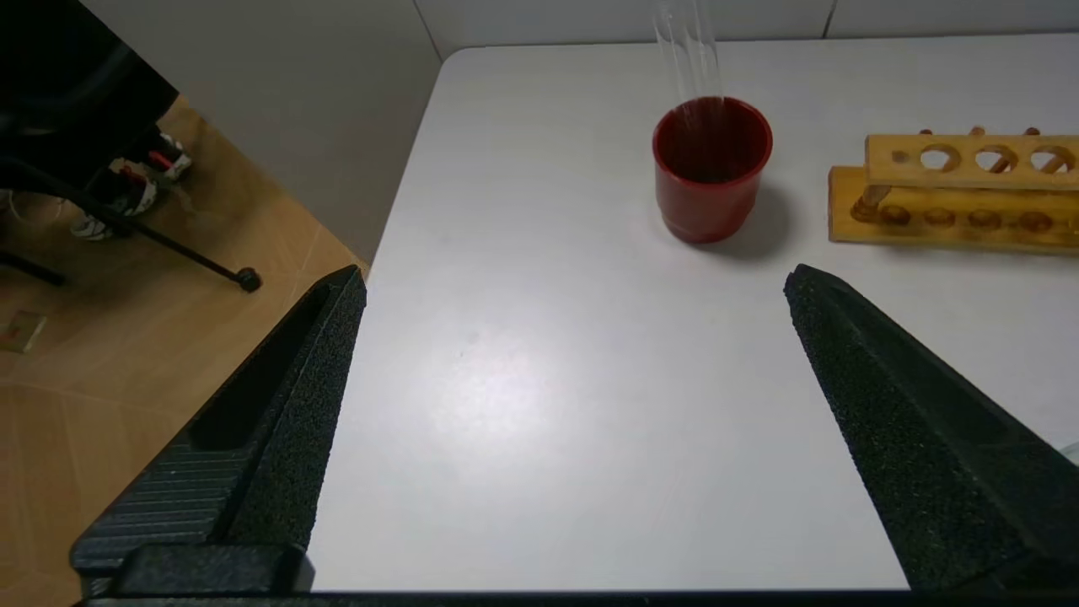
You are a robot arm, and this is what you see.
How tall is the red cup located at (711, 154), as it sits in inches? 4 inches.
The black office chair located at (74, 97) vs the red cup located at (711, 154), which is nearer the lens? The red cup.
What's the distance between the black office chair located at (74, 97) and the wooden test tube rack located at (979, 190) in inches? 64 inches.
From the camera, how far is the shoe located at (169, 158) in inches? 75 inches.
